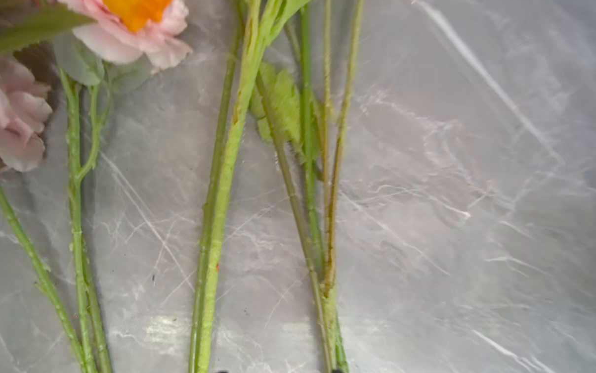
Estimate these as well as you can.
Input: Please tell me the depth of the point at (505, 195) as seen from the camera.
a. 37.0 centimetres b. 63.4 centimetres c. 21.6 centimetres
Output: c. 21.6 centimetres
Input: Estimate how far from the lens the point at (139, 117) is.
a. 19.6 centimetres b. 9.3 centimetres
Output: a. 19.6 centimetres
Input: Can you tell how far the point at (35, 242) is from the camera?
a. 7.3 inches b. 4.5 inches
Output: a. 7.3 inches
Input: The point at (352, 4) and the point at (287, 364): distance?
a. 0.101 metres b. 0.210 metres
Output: b. 0.210 metres
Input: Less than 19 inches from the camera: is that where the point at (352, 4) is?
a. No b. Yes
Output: b. Yes
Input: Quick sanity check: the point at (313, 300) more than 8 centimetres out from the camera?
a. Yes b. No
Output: a. Yes
